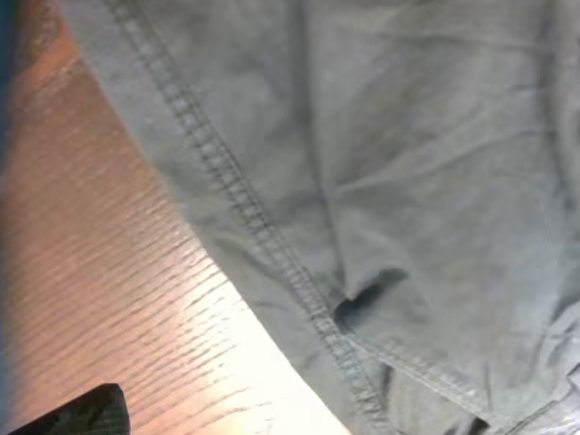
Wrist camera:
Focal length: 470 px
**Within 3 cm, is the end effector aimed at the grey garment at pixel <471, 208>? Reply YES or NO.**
NO.

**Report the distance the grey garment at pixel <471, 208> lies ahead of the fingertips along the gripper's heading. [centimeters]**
12.2 cm.

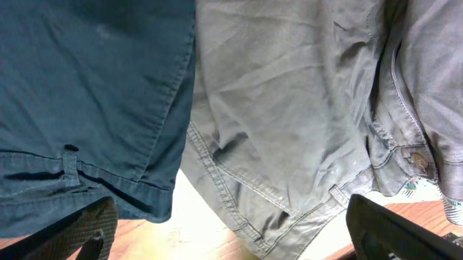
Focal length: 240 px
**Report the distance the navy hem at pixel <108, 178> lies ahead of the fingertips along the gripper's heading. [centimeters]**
9.9 cm.

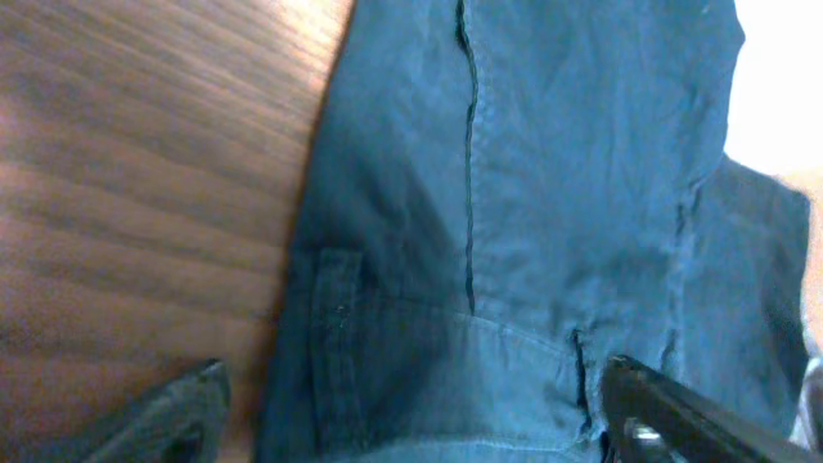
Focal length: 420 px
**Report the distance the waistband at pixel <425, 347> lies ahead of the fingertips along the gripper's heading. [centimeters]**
4.4 cm.

